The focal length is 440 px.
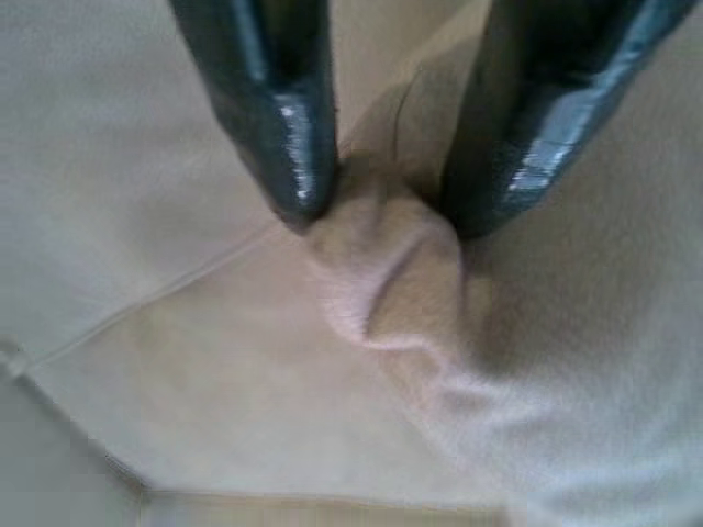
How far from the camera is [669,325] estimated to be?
87 mm

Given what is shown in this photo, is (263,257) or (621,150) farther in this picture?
(263,257)

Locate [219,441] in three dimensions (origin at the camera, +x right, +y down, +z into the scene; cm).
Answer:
(-13.6, 17.3, 44.7)

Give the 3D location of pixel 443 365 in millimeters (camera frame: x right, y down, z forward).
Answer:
(17, 18, 85)

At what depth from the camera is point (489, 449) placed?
0.10 metres

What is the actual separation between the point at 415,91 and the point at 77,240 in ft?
1.06

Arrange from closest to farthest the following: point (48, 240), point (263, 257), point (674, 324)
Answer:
point (674, 324), point (263, 257), point (48, 240)

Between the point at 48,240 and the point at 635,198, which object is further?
the point at 48,240

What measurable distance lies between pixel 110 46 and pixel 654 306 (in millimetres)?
262

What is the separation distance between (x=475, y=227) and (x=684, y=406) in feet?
0.21

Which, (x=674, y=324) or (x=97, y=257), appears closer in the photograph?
(x=674, y=324)

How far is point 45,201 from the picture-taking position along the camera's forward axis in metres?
0.32

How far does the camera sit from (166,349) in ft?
1.25

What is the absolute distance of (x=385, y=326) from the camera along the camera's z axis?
81mm

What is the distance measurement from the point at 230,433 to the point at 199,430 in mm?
45

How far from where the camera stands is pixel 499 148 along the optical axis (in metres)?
0.06

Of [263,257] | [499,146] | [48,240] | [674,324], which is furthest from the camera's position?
[48,240]

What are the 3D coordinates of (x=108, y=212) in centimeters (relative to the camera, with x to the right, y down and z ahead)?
(-16.6, -4.0, 29.7)

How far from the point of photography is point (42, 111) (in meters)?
0.27

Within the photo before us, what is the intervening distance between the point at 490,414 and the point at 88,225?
0.32m

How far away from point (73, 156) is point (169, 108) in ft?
0.30

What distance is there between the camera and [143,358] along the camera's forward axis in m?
0.40

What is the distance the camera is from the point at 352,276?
0.250 ft
